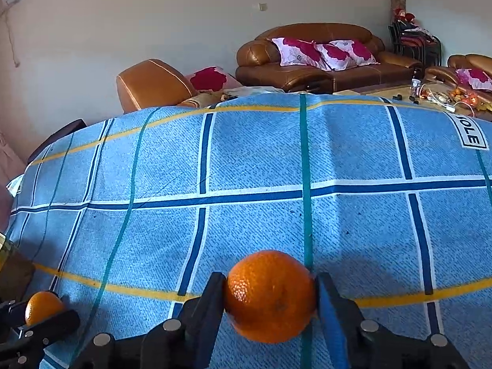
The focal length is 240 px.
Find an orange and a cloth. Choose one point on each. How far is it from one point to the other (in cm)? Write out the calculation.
Orange: at (268, 294), depth ≈ 9.9 cm
Cloth: at (420, 203), depth ≈ 14.4 cm
Difference in the image plane ≈ 11.3 cm
Depth difference = 14.4 - 9.9 = 4.5 cm
Total distance = √(difference in the image plane² + depth difference²) = √(11.3² + 4.5²) = 12.2 cm
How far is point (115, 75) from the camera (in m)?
1.63
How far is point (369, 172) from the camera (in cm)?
15.9
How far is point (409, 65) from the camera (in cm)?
214.6
